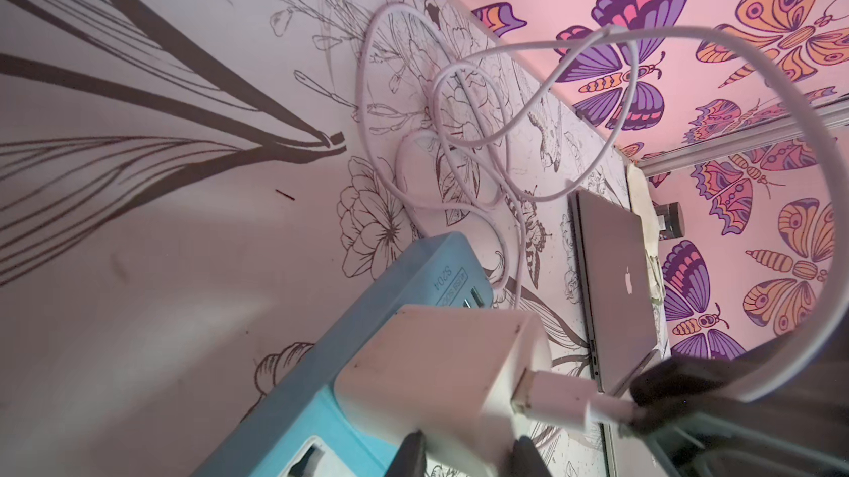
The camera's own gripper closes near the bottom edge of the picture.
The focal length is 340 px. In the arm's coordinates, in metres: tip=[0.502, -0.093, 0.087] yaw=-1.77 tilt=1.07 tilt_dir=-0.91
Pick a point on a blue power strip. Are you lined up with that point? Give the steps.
Blue power strip: at (435, 275)
Spot straight below the gripper: (469, 454)
Offset right in the picture ≈ 0.027 m (measured in the arm's xy plane; from this camera angle, the point appears left of the landing spot)
Offset up in the picture ≈ 0.059 m
Picture right, in the arm's axes = (cos(yaw), sin(yaw)) = (cos(-1.77), sin(-1.77)) = (-0.198, -0.980)
Picture up, in the arm's axes = (-sin(yaw), cos(yaw)) = (0.980, -0.198)
Move = offset right × picture right + offset up × picture up = 0.027 × (-0.198, -0.980) + 0.059 × (0.980, -0.198) = (0.052, -0.038) m
New position = tip + move = (0.502, -0.093) + (0.052, -0.038) = (0.554, -0.131) m
Length of the move = √(0.052² + (-0.038)²) = 0.064 m
Lined up (within 0.02 m)? 0.064 ≥ 0.02, so no
